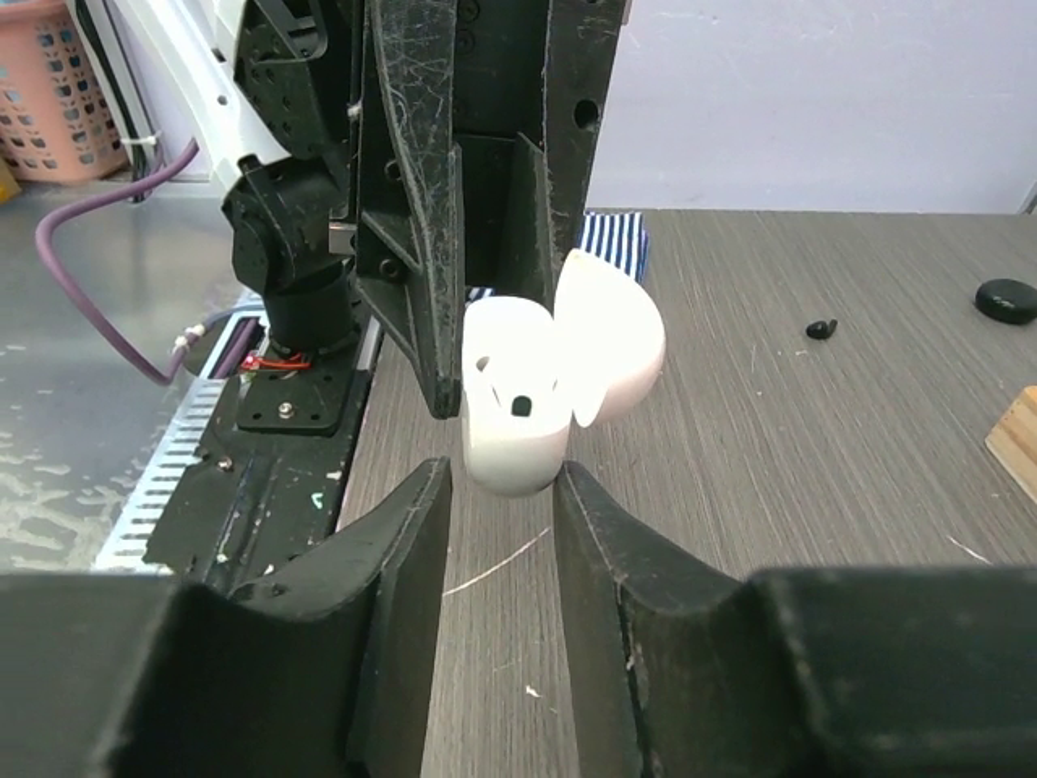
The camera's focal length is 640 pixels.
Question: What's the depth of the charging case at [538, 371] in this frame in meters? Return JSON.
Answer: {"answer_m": 0.126}

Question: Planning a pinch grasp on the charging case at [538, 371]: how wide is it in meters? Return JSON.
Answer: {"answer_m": 0.049}

